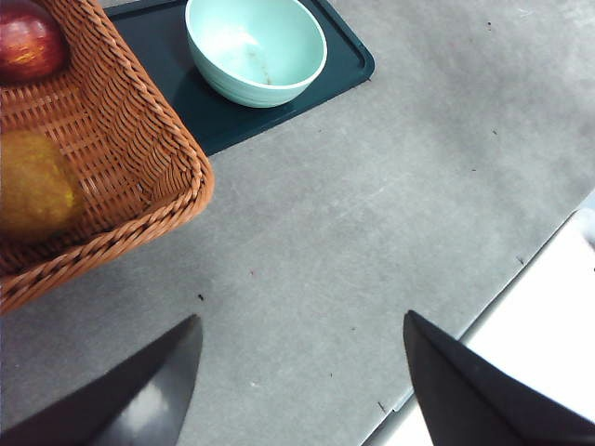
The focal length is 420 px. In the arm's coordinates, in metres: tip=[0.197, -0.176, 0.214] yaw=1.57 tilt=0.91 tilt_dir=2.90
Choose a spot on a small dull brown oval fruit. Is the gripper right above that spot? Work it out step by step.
Small dull brown oval fruit: pixel (33, 185)
Going straight down, the gripper lands at: (222, 402)
Gap right in the image ≈ -0.126 m
Gap up in the image ≈ 0.104 m
Image right, in the arm's axes = (cos(yaw), sin(yaw)) = (cos(1.57), sin(1.57)) = (0.001, 1.000)
Image up, in the arm's axes = (-sin(yaw), cos(yaw)) = (-1.000, 0.001)
Move = gap right · image right + gap up · image up = -0.126 · (0.001, 1.000) + 0.104 · (-1.000, 0.001) = (-0.104, -0.126) m
New position = tip + move = (0.197, -0.176) + (-0.104, -0.126) = (0.093, -0.302) m
Distance to move = √((-0.104)² + (-0.126)²) = 0.163 m
Lined up (within 0.02 m)? 0.163 ≥ 0.02, so no
